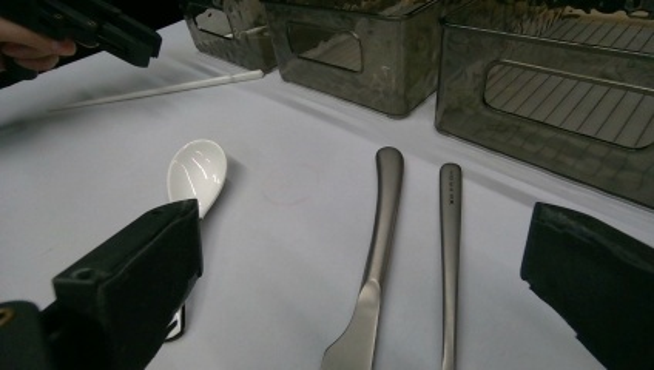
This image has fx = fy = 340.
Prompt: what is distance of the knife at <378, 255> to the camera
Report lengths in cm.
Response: 17.3 cm

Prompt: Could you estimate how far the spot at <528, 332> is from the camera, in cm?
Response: 13.8 cm

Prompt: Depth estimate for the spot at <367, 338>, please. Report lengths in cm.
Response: 14.6 cm

